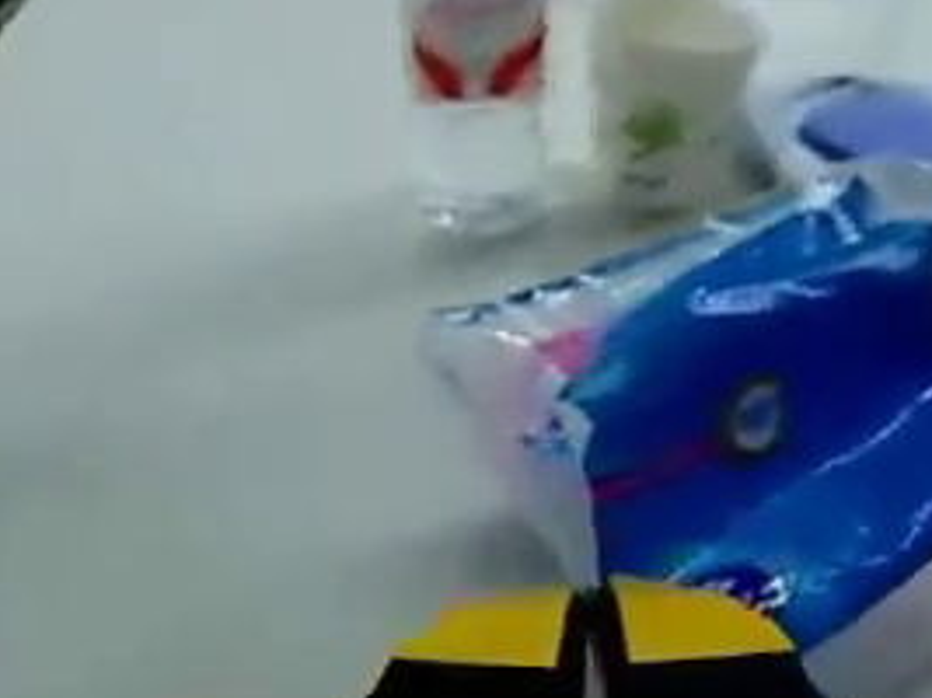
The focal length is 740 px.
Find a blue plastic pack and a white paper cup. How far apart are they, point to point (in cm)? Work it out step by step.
Blue plastic pack: pixel (762, 406), depth ≈ 14.4 cm
White paper cup: pixel (671, 54), depth ≈ 26.4 cm
Gap in the image plane ≈ 10.7 cm
Depth gap = 26.4 - 14.4 = 12.0 cm
Straight-line distance = √(gap in the image plane² + depth gap²) = √(10.7² + 12.0²) = 16.1 cm
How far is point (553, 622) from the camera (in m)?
0.094
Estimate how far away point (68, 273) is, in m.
0.265
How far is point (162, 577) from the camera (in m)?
0.178
